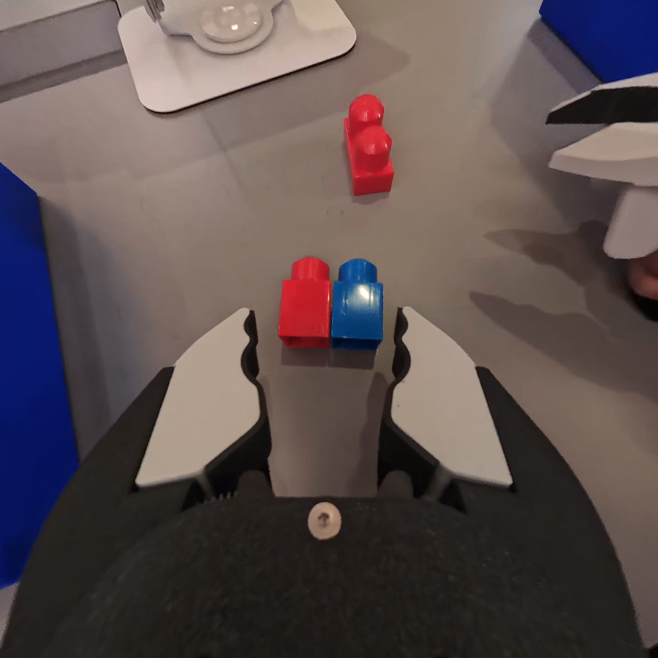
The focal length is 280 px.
### distance camera the grey tabletop near (463, 220)
(A) 8.7 inches
(B) 5.5 inches
A

### Depth to pixel (367, 434), please.
(A) 23.6 inches
(B) 12.9 inches
(C) 3.9 inches
(D) 7.1 inches
D

### Depth-wise, the small blue one-stud plastic block near (357, 315) or pixel (192, 167): which comes first?
(A) pixel (192, 167)
(B) the small blue one-stud plastic block near (357, 315)
B

### Please tell me whether the small red one-stud plastic block near (305, 313) or pixel (393, 131) is farther from the camera.
(A) the small red one-stud plastic block near (305, 313)
(B) pixel (393, 131)
B

### depth from camera for pixel (617, 280)
(A) 16.2 inches
(B) 7.9 inches
B

### How far is the grey tabletop near (463, 220) away from the small red one-stud plastic block near (305, 313)?
(A) 2.8 inches
(B) 6.0 inches
B

### Looking at this photo, what's the depth of pixel (268, 366)?
(A) 11.1 inches
(B) 7.6 inches
(C) 16.1 inches
B

### How far apart are pixel (192, 167) and the small blue one-stud plastic block near (357, 315) in real space, point to point?
(A) 5.0 inches
(B) 8.2 inches
B

